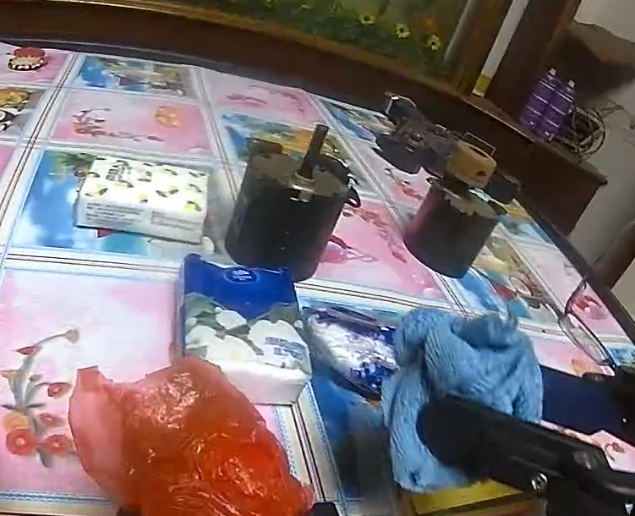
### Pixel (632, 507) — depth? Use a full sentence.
Pixel (632, 507) has a depth from the camera of 97 millimetres.

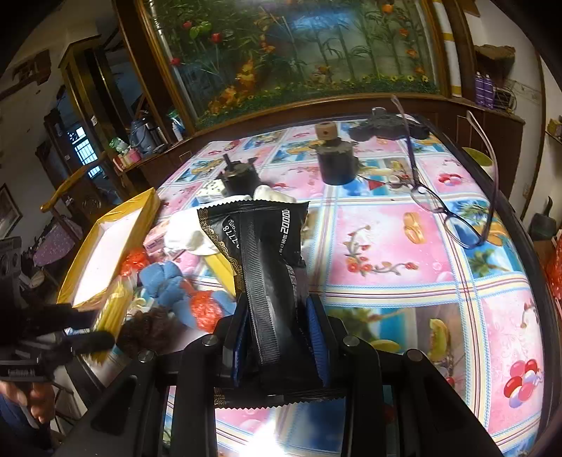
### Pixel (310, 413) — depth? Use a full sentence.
Pixel (310, 413) has a depth from the camera of 123 millimetres.

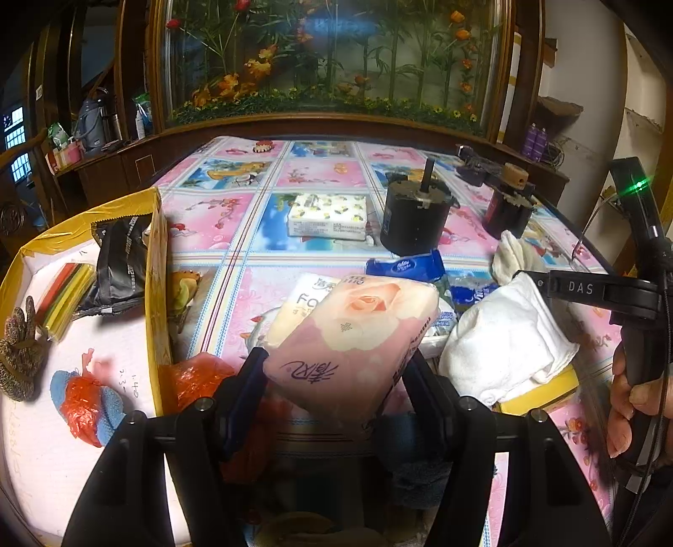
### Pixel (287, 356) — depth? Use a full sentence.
Pixel (287, 356) has a depth from the camera of 105 millimetres.

